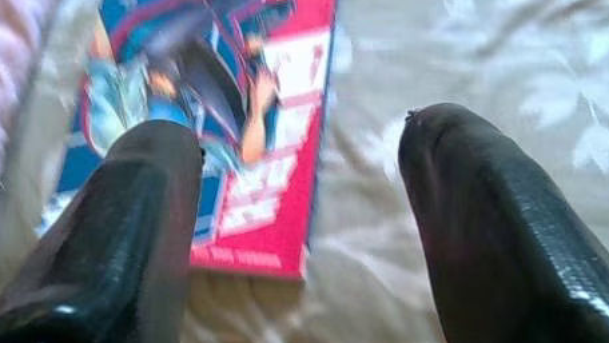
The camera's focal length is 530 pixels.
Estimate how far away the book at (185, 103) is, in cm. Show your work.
True size ≈ 15.1 cm
Opposite edges: (80, 90), (323, 120)
Size in the image = √((323 − 80)² + (120 − 90)²) = 245 px
Distance = focal length × true size / size in the image = 530 × 15.1 / 245 = 32.7 cm
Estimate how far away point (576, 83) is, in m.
0.322
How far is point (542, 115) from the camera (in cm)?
31.8
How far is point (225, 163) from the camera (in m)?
0.312
